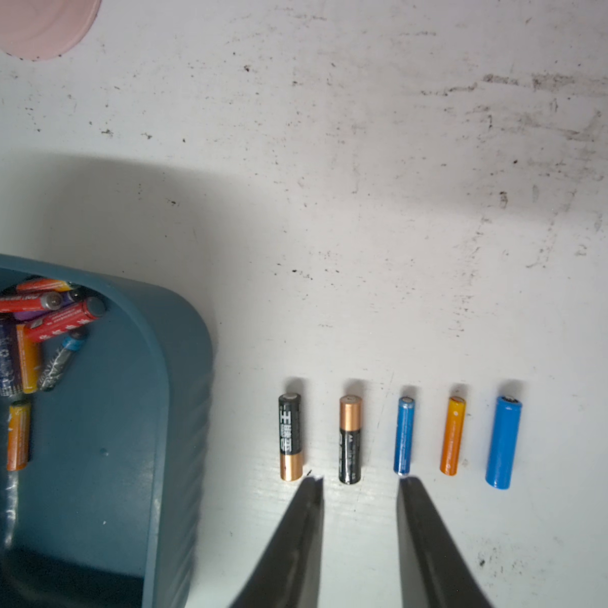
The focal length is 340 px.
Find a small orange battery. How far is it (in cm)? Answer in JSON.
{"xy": [457, 404], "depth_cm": 20.2}
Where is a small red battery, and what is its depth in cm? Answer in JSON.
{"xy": [85, 311], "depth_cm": 21.0}
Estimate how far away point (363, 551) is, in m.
0.224
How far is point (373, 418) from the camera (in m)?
0.215
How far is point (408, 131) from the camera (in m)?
0.198
